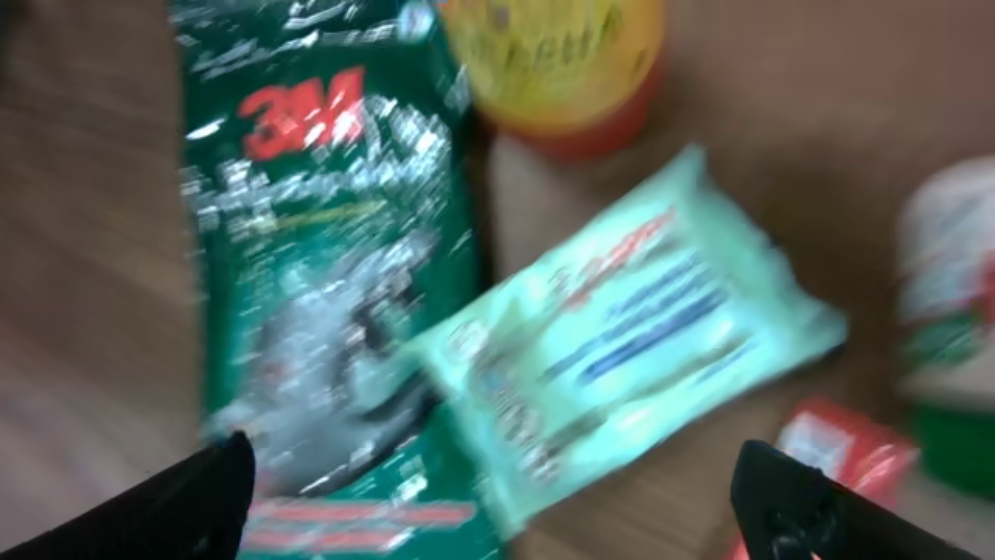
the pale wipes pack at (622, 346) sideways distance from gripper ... 4 centimeters to the right
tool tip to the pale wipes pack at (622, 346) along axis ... 6 centimeters
